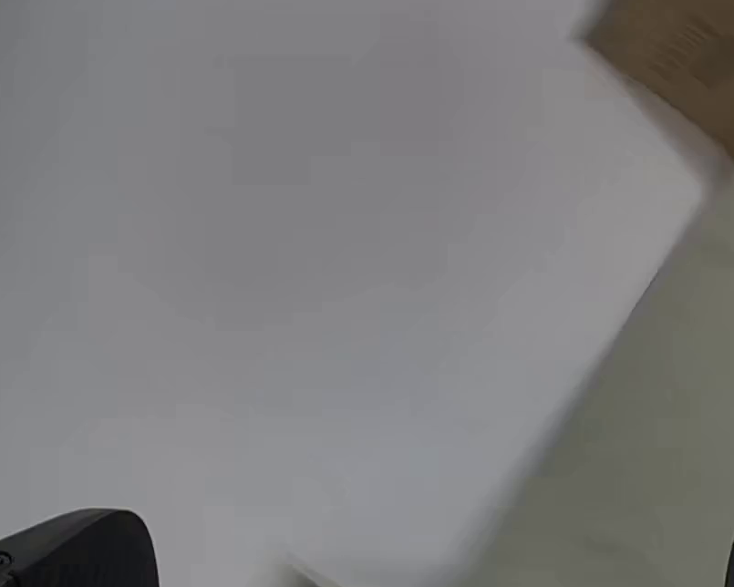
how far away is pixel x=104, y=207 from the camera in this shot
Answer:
1395 mm.
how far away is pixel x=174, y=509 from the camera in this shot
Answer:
1371 mm.
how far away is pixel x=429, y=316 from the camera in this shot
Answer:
1218 mm.
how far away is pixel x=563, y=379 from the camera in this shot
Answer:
1154 mm.
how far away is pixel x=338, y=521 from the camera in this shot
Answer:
1280 mm.
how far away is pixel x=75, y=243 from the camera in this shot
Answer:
1421 mm.
